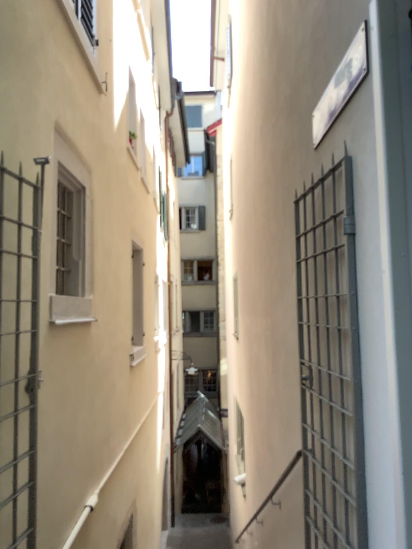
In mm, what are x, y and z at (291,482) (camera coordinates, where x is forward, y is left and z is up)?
(3717, -697, -1720)

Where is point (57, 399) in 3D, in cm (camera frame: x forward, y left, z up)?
(306, 101, -85)

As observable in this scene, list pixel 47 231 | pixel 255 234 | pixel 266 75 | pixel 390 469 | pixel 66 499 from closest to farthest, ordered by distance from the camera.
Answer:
pixel 390 469, pixel 47 231, pixel 66 499, pixel 266 75, pixel 255 234

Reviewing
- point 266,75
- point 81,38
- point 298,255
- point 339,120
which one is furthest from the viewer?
point 266,75

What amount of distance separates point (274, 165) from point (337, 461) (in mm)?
2559

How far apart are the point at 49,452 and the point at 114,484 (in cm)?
211

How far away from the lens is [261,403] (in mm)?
4641

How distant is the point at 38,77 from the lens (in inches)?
105

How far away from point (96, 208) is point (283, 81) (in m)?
2.03

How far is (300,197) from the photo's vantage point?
113 inches

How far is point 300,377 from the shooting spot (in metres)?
2.95

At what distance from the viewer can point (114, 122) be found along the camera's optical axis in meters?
4.88

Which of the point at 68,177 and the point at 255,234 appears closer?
the point at 68,177

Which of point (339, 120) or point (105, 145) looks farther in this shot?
point (105, 145)

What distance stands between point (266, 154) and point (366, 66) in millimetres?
2610

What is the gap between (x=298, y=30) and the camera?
2969 mm

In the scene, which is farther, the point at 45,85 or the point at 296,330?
the point at 296,330

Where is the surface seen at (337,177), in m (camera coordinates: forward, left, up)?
(2.12, -0.61, 0.45)

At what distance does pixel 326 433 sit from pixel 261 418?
7.96 ft

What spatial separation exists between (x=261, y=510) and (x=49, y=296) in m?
3.07

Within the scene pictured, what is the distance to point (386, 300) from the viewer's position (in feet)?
5.12

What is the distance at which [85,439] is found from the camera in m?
3.67

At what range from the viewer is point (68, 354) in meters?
3.31
